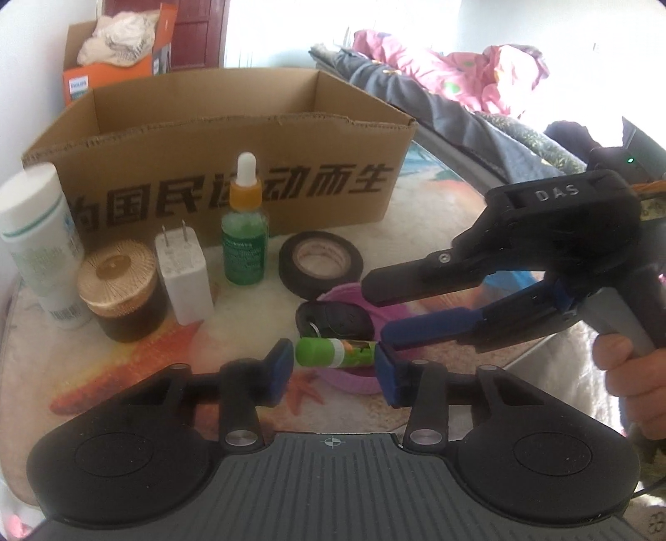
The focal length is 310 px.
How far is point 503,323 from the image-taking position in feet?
0.514

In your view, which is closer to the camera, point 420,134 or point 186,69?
point 420,134

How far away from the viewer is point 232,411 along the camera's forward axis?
0.069m

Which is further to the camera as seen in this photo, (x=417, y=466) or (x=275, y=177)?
(x=275, y=177)

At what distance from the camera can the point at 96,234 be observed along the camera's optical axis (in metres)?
0.179

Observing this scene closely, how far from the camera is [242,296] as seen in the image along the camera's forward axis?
216 mm

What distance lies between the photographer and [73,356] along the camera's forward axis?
0.150m

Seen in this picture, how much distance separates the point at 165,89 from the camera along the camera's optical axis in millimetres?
286

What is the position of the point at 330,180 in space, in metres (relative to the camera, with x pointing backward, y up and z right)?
(-0.244, 0.076, -0.003)

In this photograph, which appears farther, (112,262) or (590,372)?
(590,372)

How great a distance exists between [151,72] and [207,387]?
4.315 ft

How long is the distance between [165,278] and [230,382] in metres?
0.101

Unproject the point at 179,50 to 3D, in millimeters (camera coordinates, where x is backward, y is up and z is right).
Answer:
(-1358, 1364, -944)

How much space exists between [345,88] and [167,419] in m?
0.356

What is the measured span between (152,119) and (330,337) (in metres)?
0.350

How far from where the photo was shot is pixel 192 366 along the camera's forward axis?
0.560 feet

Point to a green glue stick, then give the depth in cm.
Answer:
(334,353), 14.6 cm

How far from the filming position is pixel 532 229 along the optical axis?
97mm
